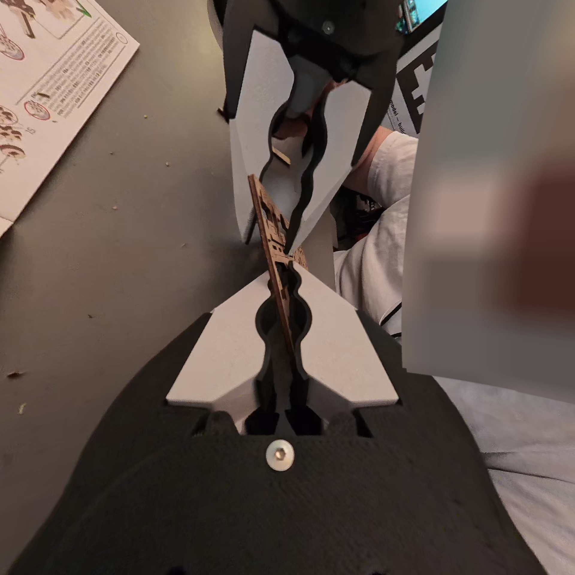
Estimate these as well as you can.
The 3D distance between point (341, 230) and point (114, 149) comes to 83.4 inches.
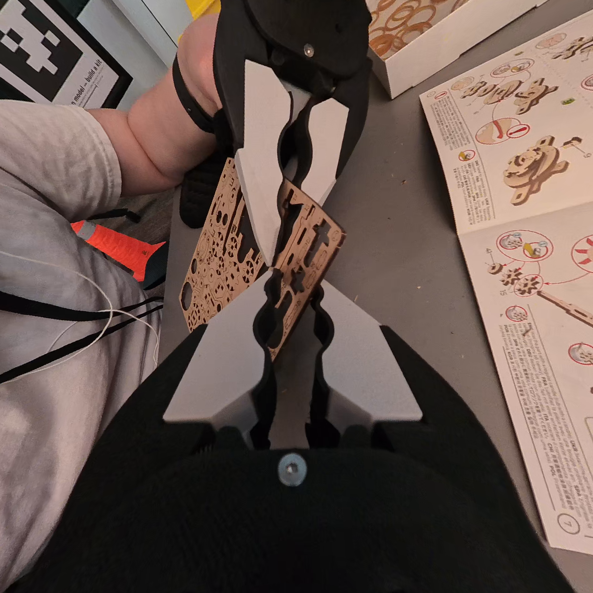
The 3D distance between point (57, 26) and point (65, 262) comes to 27.1 inches.
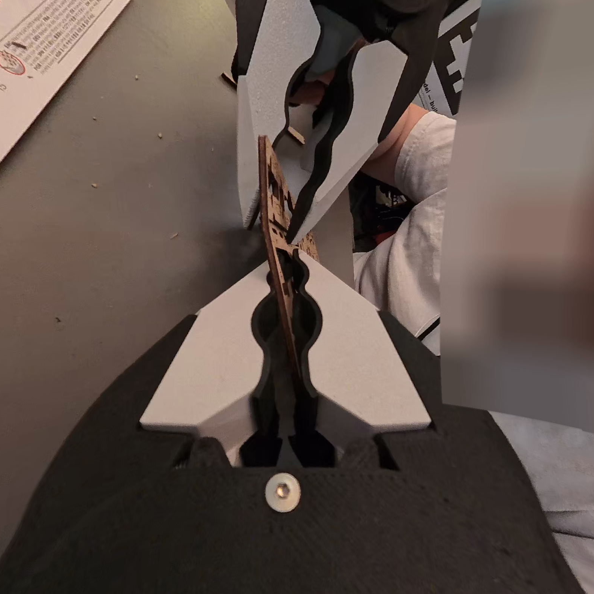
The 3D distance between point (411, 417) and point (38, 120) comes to 6.8 inches.
